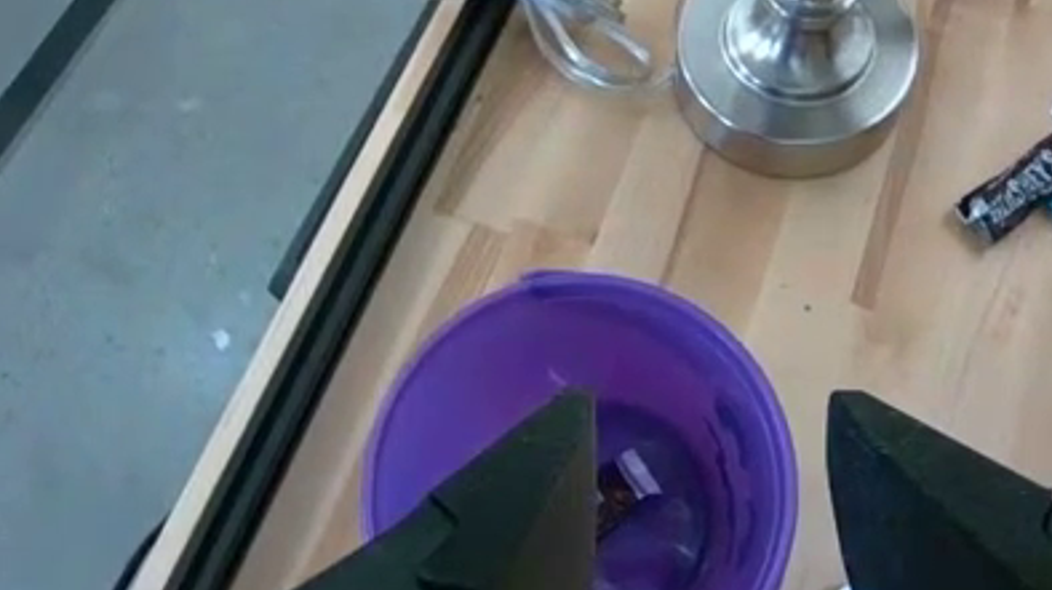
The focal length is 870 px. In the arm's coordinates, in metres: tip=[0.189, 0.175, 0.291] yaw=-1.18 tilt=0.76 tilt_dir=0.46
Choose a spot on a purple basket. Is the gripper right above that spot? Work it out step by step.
Purple basket: pixel (444, 388)
Where the gripper would land: (710, 579)
Gap right in the picture ≈ -0.099 m
Gap up in the picture ≈ 0.065 m
Picture right, in the arm's axes = (cos(yaw), sin(yaw)) = (cos(-1.18), sin(-1.18)) = (0.381, -0.925)
Picture up, in the arm's axes = (-sin(yaw), cos(yaw)) = (0.925, 0.381)
Move = gap right × picture right + gap up × picture up = -0.099 × (0.381, -0.925) + 0.065 × (0.925, 0.381) = (0.022, 0.116) m
Target = tip + move = (0.189, 0.175) + (0.022, 0.116) = (0.211, 0.291) m
Length of the move = √(0.022² + 0.116²) = 0.118 m
Lined up (within 0.02 m)? 0.118 ≥ 0.02, so no
